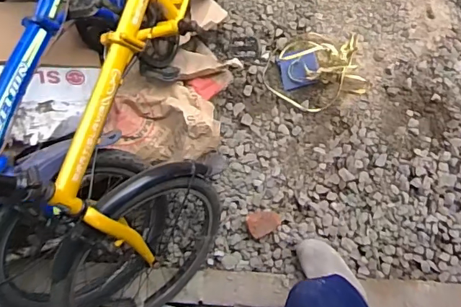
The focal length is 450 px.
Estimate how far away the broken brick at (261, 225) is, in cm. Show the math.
Opposite edges: (245, 221), (281, 221)
True size ≈ 10.5 cm
Size in pixels = 281 - 245 = 36 px
Distance from the camera = focal length * true size / size in pixels = 450 * 10.5 / 36 = 131.2 cm
